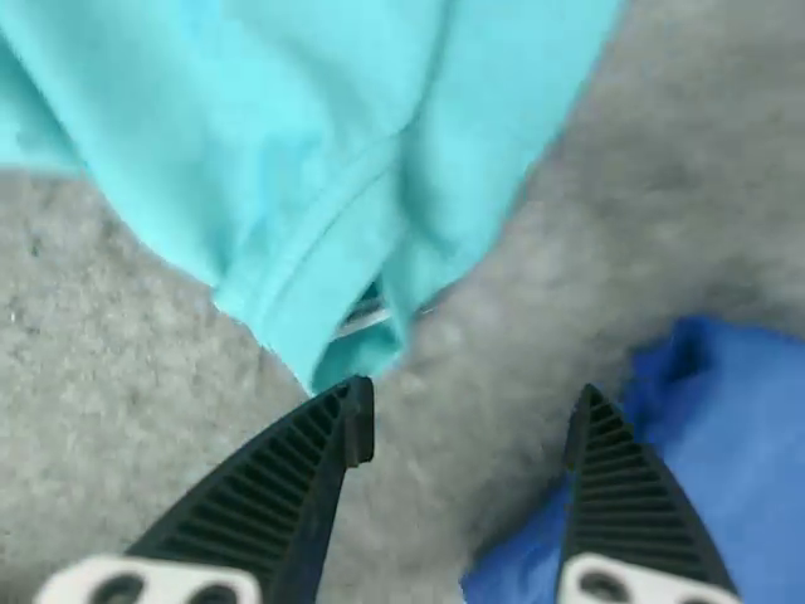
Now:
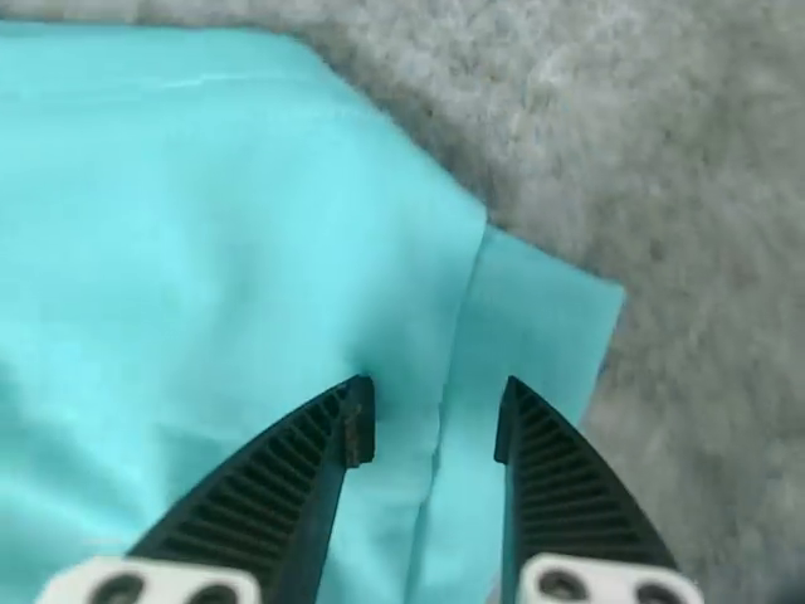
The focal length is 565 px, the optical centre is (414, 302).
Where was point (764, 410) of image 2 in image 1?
[658, 166]
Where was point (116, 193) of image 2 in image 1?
out of view
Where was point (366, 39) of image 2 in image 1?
out of view
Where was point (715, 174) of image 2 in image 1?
out of view
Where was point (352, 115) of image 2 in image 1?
out of view
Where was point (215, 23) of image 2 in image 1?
out of view
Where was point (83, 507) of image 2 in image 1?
[150, 219]
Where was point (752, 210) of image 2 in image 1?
out of view
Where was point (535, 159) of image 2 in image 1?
out of view
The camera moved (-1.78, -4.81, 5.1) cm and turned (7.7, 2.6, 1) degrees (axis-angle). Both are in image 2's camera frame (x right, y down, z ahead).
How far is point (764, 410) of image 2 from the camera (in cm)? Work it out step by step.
In image 1: (658, 166)
Lens distortion: small
With the camera's turn undone = (658, 166) rotated by (-7.7, -2.6, -1) degrees = (621, 242)
Parallax in y = 242 - 410 = -168 px
Pixels from centre = 242 - 302 = -60 px
Depth = (focal length · move down - pixels from centre · move ahead) / parallax = (565 · (-4.81) - (-60) · 5.1) / (-168) = (-2717.65 - (-306)) / (-168) = -2411.65 / (-168) = 14.4 cm
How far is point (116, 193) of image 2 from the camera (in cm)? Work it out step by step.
In image 1: out of view, so can't triangulate
Estimated depth ≈ 11.8 cm
